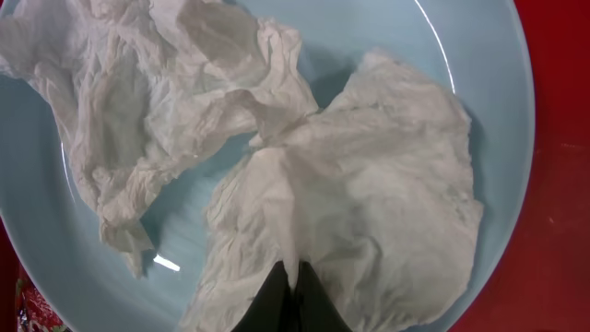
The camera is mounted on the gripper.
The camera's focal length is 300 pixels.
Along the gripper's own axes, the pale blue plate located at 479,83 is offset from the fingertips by 6.2 cm right, 5.5 cm up and 2.9 cm forward.
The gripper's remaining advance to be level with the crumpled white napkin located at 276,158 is 1.7 cm.
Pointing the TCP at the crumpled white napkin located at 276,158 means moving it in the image up.
